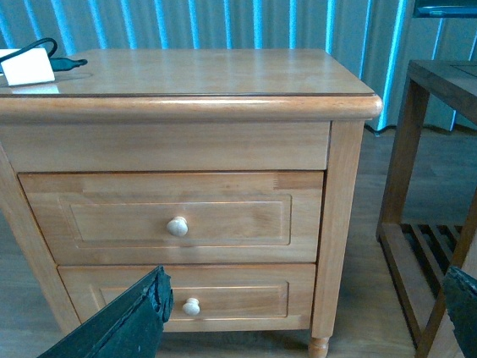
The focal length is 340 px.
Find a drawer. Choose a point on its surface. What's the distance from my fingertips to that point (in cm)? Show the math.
Where the fingertips would meet: pixel (297, 274), depth ≈ 10.0 cm
Drawer: pixel (100, 219), depth ≈ 43.7 cm
Ahead = object depth - fingertip depth = 43.7 - 10.0 = 33.7 cm
Right of the fingertips ≈ -23.1 cm
Down from the fingertips ≈ 0.5 cm
Straight-line distance = sqrt(ahead^2 + right^2 + down^2) = sqrt(33.7^2 + (-23.1)^2 + 0.5^2) = 40.9 cm
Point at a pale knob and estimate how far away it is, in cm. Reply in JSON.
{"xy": [178, 228], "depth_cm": 42.3}
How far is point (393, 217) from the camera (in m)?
0.898
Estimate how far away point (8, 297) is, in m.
0.768
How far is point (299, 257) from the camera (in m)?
0.480
